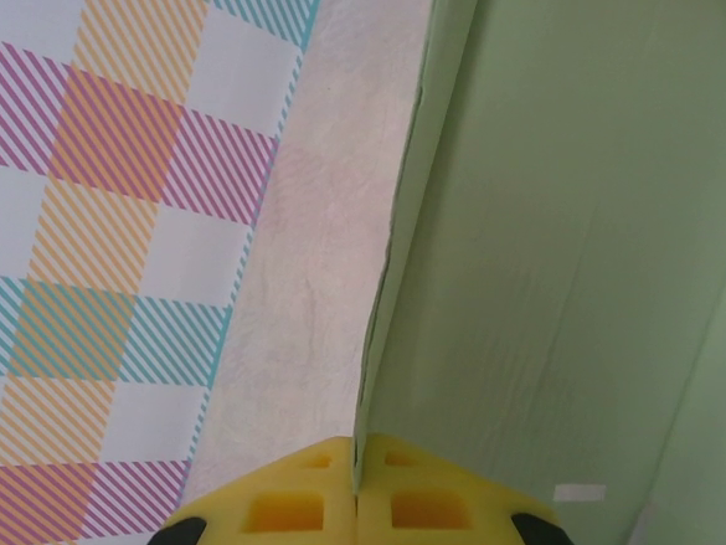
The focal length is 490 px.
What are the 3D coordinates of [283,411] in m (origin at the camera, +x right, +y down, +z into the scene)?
(-0.057, 0.099, 0.346)

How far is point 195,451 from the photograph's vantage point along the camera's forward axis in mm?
469

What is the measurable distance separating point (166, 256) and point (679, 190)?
41.3cm

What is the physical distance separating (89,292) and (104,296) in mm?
12

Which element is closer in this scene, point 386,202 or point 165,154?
point 386,202

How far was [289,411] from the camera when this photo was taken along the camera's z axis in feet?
1.113

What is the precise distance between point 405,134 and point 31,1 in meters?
0.297

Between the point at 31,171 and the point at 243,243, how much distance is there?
0.185 meters

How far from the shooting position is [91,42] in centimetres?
37.3

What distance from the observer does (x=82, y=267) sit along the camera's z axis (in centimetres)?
41.2

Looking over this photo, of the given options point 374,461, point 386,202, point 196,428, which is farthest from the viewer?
point 196,428

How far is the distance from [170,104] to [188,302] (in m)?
0.181

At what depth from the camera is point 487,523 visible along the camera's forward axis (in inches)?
2.40

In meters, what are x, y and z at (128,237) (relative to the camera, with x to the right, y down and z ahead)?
(-0.207, -0.031, 0.425)

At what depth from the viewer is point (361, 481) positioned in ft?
0.234

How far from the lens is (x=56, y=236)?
1.299 ft

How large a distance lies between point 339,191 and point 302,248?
0.055m

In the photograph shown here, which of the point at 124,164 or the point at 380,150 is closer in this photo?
the point at 380,150

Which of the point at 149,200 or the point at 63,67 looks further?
the point at 149,200

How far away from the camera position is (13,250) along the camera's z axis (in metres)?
0.383

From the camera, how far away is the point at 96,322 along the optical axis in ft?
1.410

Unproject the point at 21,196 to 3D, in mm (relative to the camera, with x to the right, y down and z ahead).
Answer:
(-270, -60, 377)

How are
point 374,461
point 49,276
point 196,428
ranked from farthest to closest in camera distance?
point 196,428, point 49,276, point 374,461
